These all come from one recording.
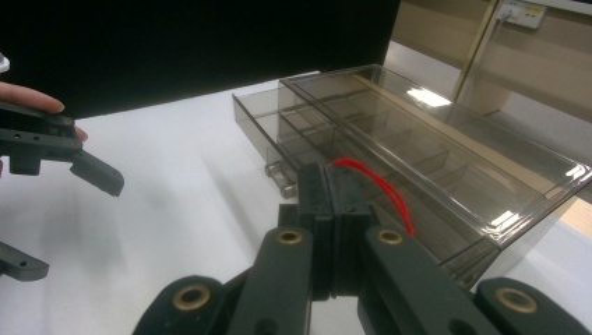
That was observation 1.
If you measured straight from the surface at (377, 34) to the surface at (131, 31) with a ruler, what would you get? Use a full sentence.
The vector from the surface at (377, 34) to the surface at (131, 31) has a length of 798 millimetres.
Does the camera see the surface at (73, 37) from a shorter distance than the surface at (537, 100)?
yes
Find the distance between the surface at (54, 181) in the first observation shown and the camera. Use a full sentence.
The camera sees the surface at (54, 181) in the first observation shown at a depth of 325 millimetres.
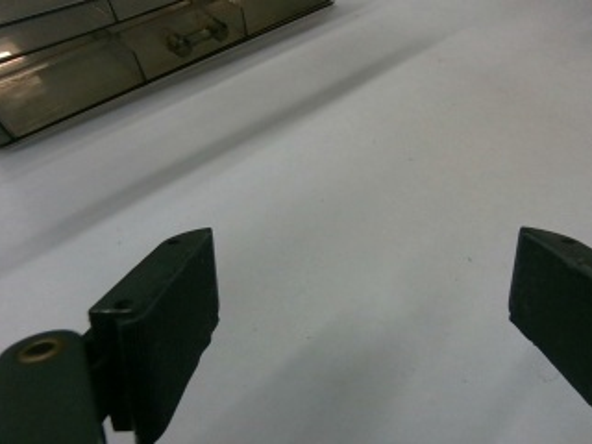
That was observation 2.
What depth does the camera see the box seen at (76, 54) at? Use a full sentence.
The image puts the box seen at (76, 54) at a depth of 207 millimetres.
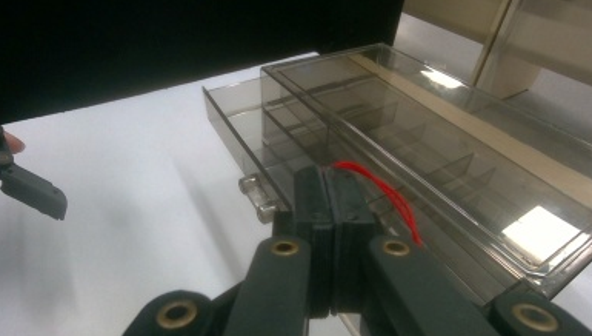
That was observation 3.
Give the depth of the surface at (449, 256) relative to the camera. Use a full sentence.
Measured from the camera, the surface at (449, 256) is 173 millimetres away.
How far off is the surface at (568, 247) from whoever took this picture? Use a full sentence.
The surface at (568, 247) appears at a camera distance of 146 millimetres.
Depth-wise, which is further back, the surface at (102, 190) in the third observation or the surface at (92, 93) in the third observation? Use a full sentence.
In terms of distance to the camera, between the surface at (102, 190) in the third observation and the surface at (92, 93) in the third observation the larger belongs to the surface at (92, 93) in the third observation.
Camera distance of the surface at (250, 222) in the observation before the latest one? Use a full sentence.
Looking through the camera, the surface at (250, 222) in the observation before the latest one is about 173 millimetres away.
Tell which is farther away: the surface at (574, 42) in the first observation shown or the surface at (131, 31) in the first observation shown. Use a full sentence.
Of the surface at (574, 42) in the first observation shown and the surface at (131, 31) in the first observation shown, the more remote from the camera is the surface at (574, 42) in the first observation shown.
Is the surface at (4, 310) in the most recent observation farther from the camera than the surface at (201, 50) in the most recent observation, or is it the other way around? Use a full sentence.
Seen from the camera, of the surface at (4, 310) in the most recent observation and the surface at (201, 50) in the most recent observation the further one is the surface at (201, 50) in the most recent observation.
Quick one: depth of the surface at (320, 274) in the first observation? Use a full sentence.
The distance between the lens and the surface at (320, 274) in the first observation is 82 millimetres.
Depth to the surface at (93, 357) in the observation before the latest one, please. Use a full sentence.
The surface at (93, 357) in the observation before the latest one has a depth from the camera of 66 millimetres.
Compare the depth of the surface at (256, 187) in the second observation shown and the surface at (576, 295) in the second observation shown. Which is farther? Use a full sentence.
From the camera's viewpoint, the farther of the surface at (256, 187) in the second observation shown and the surface at (576, 295) in the second observation shown is the surface at (256, 187) in the second observation shown.
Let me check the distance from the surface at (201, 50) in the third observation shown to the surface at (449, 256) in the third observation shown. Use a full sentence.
As the crow flies, the surface at (201, 50) in the third observation shown to the surface at (449, 256) in the third observation shown is 768 millimetres.
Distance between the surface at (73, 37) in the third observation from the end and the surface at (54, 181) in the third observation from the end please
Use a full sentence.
From the surface at (73, 37) in the third observation from the end to the surface at (54, 181) in the third observation from the end it is 490 millimetres.
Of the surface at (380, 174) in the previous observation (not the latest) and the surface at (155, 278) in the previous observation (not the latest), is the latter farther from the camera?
no
